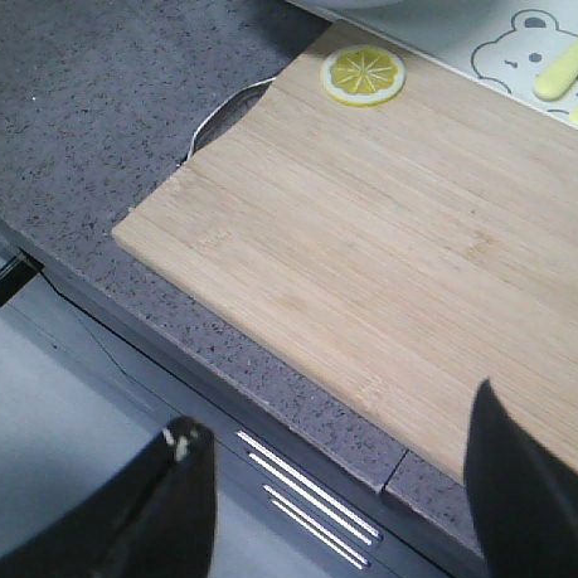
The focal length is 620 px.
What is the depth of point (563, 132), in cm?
40.8
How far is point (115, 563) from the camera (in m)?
0.071
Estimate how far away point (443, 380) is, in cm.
32.7
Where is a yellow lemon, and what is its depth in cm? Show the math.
Position in the image: (362, 76)
Endpoints: (320, 76), (404, 76)
Size in pixels = 404 - 320 = 84 px
Physical size ≈ 5.9 cm
Distance from the camera = focal length · physical size / size in pixels = 620 · 5.9 / 84 = 43.5 cm
